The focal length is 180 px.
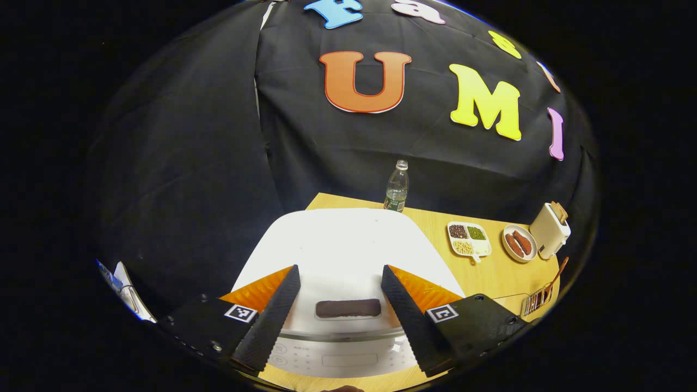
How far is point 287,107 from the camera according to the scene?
1.677 ft

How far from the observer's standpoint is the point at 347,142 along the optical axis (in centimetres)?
55.8

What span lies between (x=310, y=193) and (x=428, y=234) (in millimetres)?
481

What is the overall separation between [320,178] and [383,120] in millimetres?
336

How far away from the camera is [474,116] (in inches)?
16.27

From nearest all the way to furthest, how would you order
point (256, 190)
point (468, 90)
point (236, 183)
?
point (468, 90)
point (236, 183)
point (256, 190)

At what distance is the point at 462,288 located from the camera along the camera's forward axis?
29.5cm

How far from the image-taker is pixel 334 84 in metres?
0.455

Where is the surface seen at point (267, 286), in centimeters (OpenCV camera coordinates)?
(-6.2, 7.5, 10.6)

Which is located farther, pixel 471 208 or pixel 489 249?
pixel 471 208

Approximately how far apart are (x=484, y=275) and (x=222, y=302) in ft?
1.708

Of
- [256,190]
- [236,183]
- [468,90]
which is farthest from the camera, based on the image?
[256,190]

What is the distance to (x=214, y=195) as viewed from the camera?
0.488 m

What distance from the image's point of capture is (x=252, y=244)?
26.79 inches

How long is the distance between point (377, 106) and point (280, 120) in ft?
1.154

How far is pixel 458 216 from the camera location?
0.520m

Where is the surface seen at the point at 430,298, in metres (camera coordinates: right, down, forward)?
(0.055, 0.075, 0.089)

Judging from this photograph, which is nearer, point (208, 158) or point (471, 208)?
point (208, 158)

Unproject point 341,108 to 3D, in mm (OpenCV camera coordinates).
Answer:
(-25, -339, 500)

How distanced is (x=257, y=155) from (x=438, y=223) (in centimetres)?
69.8

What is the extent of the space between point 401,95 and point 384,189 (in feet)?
1.243

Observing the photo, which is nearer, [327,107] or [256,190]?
[327,107]

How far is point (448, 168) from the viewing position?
1.753 feet
